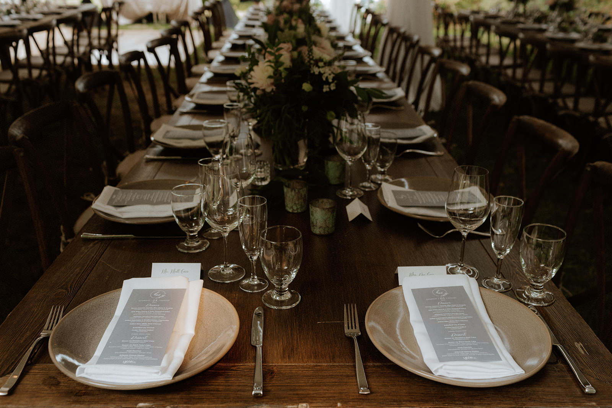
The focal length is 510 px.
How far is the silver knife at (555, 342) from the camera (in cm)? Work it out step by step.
Edge pixels: (528, 306), (592, 394)
Actual span across the line of sight: about 17.5 cm
Span in the image = sqrt((592 - 528)^2 + (394 - 306)^2) = 109 px
Distance from the camera = focal length * actual span / span in the image = 510 * 17.5 / 109 = 81.9 cm
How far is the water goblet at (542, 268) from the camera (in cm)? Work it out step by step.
Edge pixels: (546, 224), (534, 305)
Actual span across the line of sight: about 16.7 cm
Span in the image = sqrt((546 - 534)^2 + (305 - 224)^2) = 82 px
Distance from the camera = focal length * actual span / span in the image = 510 * 16.7 / 82 = 103.9 cm
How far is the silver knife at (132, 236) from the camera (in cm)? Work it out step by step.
Edge pixels: (81, 233), (185, 237)
Actual span across the line of sight: about 25.9 cm
Span in the image = sqrt((185 - 81)^2 + (237 - 233)^2) = 104 px
Distance from the camera = focal length * actual span / span in the image = 510 * 25.9 / 104 = 127.0 cm
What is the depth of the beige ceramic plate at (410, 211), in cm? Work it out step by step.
Edge pixels: (377, 193), (445, 196)
Actual span across the line of sight: about 20.9 cm
Span in the image = sqrt((445 - 377)^2 + (196 - 193)^2) = 68 px
Distance from the camera = focal length * actual span / span in the image = 510 * 20.9 / 68 = 156.8 cm
